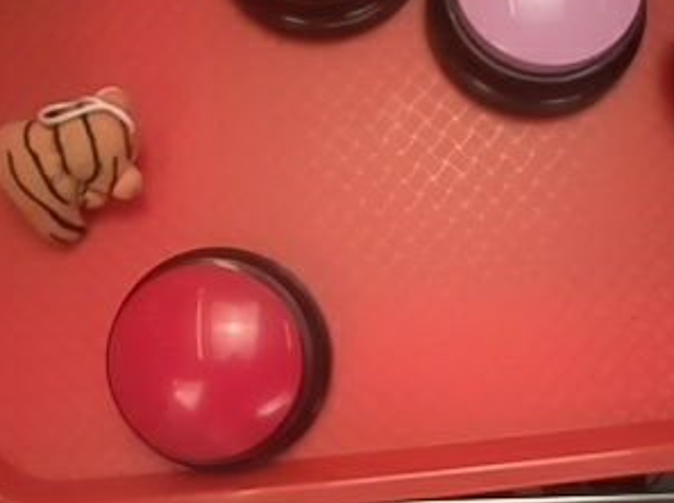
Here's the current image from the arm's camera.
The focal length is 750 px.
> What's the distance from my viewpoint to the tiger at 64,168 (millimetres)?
274mm
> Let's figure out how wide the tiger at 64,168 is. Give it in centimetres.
5.4cm
